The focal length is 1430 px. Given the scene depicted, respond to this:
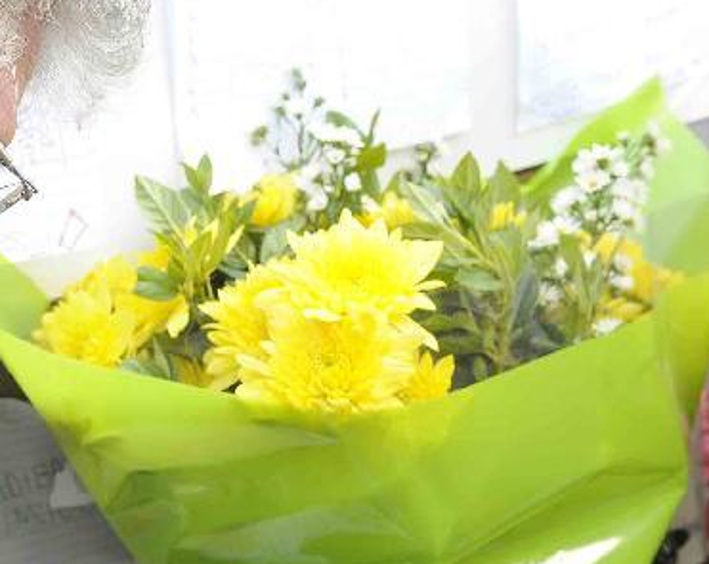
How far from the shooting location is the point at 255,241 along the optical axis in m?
0.95

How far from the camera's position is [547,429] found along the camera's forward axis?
2.77ft

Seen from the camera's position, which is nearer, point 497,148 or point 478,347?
point 478,347

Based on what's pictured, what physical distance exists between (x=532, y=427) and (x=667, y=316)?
0.14m

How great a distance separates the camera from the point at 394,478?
0.81 metres

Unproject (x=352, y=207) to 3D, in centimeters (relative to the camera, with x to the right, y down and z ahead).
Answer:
(0, -5, 98)

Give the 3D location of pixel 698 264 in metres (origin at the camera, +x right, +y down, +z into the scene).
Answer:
(0.23, -0.01, 1.00)

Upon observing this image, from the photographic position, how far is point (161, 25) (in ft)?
3.34

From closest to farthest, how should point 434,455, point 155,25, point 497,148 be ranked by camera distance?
1. point 434,455
2. point 155,25
3. point 497,148

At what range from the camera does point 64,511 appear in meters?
1.08

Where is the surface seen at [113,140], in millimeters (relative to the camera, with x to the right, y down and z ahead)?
(-170, -100, 1011)

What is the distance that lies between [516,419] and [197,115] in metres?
0.36

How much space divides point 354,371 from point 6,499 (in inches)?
15.1

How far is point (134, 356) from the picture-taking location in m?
0.88

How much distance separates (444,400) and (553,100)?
1.68 ft

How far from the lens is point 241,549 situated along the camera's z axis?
87cm

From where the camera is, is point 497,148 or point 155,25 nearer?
point 155,25

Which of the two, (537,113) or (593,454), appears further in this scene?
(537,113)

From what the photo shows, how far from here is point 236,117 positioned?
1.06 meters

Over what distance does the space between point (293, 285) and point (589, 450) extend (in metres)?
0.22

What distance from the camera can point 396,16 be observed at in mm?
1134

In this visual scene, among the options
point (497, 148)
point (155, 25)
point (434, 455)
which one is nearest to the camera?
point (434, 455)

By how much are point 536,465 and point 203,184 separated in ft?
0.97
